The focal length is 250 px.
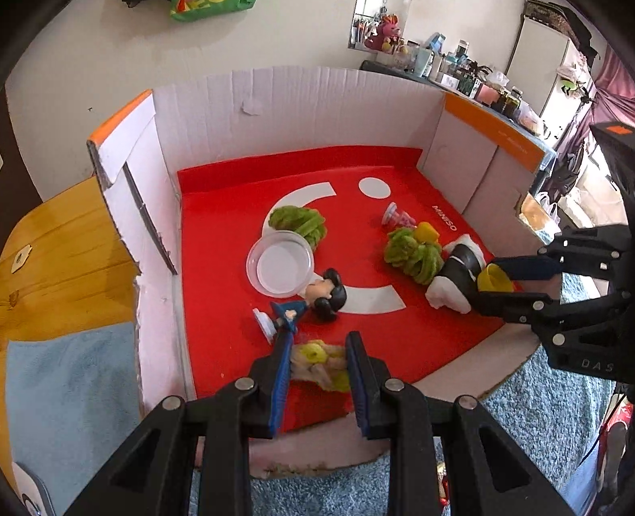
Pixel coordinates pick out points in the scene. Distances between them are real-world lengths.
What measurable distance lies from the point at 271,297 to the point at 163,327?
0.07 metres

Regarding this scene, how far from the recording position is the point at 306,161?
0.22m

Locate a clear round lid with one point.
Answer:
(280, 268)

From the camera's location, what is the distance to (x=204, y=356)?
117 millimetres

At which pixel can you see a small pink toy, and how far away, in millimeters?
[395,216], 188 millimeters

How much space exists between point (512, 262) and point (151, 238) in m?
0.24

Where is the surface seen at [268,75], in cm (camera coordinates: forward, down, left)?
(15.2, -14.4, 3.9)

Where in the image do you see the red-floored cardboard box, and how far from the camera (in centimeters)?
(294, 105), 18.0 centimeters

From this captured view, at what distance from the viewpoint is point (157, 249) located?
13.1 centimetres

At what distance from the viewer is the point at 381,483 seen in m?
0.09

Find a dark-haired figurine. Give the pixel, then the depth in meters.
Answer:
(319, 297), 0.129 meters

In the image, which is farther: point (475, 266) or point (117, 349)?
point (475, 266)

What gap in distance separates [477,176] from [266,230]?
8.13 inches

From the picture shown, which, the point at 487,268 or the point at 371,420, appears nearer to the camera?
the point at 371,420

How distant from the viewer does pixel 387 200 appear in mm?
224

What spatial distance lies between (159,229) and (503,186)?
277 millimetres

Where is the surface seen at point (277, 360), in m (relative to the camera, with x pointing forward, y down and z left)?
(0.092, 0.041, 0.016)

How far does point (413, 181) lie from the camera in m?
0.25

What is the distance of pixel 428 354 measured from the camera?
13.0 centimetres

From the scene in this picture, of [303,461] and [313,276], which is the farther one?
[313,276]

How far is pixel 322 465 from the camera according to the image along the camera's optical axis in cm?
6.3
